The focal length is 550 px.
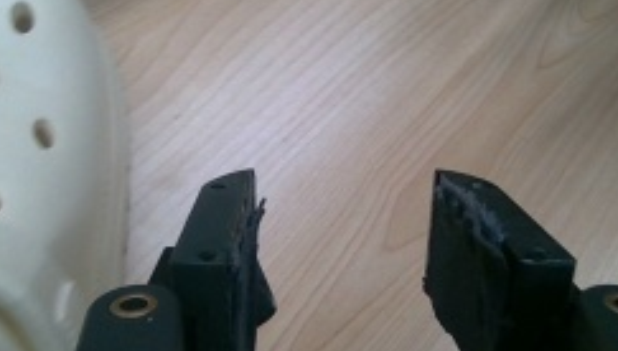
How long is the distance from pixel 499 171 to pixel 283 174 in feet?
0.312

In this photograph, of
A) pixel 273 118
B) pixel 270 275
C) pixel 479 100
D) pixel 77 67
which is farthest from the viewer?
pixel 479 100

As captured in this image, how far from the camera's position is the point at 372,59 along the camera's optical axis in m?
0.247

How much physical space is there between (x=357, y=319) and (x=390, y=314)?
0.51 inches

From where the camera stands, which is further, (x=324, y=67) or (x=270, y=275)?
(x=324, y=67)

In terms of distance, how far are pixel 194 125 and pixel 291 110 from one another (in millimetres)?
40

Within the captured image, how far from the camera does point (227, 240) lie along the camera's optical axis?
3.28 inches

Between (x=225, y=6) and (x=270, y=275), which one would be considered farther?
(x=225, y=6)

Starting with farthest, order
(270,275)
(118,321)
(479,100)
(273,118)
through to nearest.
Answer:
(479,100), (273,118), (270,275), (118,321)

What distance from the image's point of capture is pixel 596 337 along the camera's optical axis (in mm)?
63

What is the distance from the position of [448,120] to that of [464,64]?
0.108ft

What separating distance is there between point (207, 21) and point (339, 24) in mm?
59

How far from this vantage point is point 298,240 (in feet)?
0.668

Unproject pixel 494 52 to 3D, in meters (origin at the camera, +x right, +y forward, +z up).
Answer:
(0.087, 0.267, 0.058)

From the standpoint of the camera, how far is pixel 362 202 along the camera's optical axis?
0.710ft

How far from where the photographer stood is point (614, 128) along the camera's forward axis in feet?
0.871

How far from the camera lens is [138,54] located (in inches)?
8.66

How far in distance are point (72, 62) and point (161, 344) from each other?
0.112 metres

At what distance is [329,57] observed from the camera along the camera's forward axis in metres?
0.242

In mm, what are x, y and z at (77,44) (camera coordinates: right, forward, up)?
(-67, 157, 38)

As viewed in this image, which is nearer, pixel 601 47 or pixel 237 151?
pixel 237 151

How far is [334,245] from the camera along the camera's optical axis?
206 mm

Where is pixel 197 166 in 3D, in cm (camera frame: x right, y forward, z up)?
(-4.2, 20.6, 0.3)
